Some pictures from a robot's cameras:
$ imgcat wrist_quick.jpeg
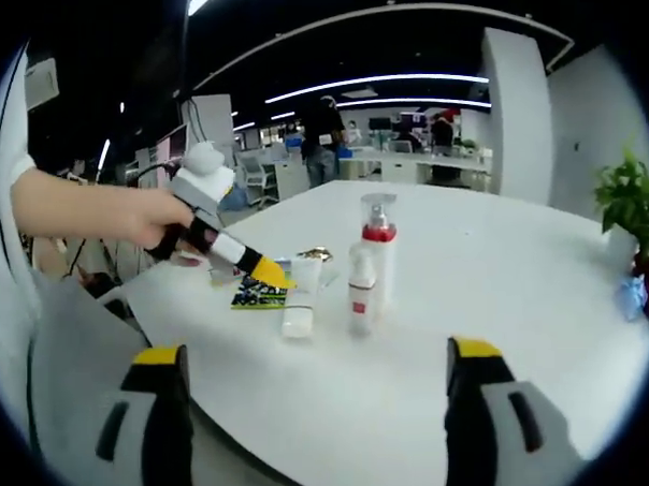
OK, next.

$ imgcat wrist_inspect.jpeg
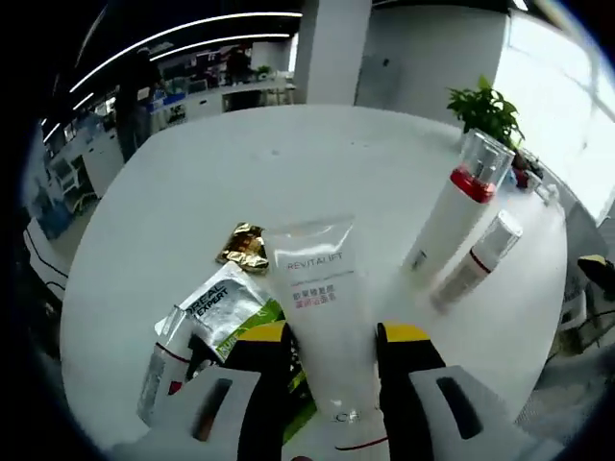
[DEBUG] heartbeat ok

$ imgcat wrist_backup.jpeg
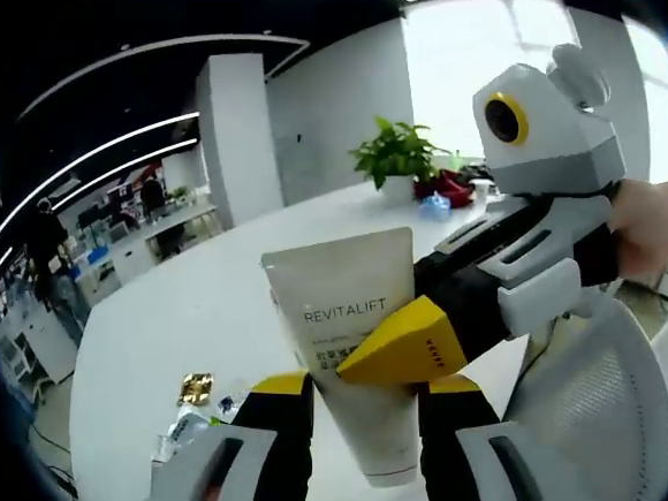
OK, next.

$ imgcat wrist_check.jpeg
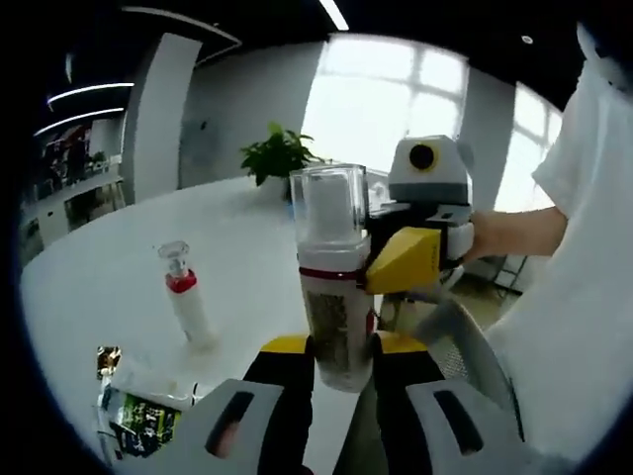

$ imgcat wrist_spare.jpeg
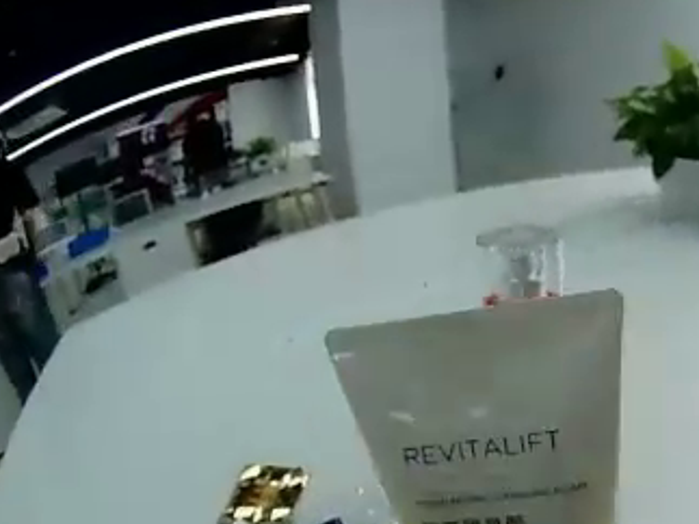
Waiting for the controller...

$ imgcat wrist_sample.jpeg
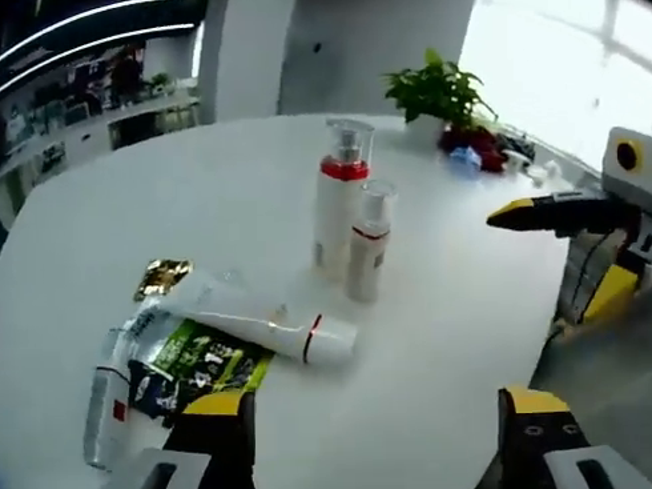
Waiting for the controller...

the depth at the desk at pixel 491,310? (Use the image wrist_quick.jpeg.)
26.4cm
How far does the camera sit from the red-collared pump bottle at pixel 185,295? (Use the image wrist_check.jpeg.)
19.8cm
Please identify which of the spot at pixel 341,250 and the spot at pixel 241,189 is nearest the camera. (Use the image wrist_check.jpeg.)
the spot at pixel 341,250
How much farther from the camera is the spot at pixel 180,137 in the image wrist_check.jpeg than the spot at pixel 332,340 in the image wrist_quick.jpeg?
205.4cm
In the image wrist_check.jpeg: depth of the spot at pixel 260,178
84.8cm
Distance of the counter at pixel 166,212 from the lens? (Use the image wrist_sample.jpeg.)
40.9cm
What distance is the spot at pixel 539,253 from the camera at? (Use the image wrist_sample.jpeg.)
42.4cm
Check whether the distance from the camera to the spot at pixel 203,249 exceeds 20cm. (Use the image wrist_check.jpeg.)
yes
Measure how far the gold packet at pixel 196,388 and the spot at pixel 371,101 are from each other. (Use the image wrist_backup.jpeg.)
268.8cm
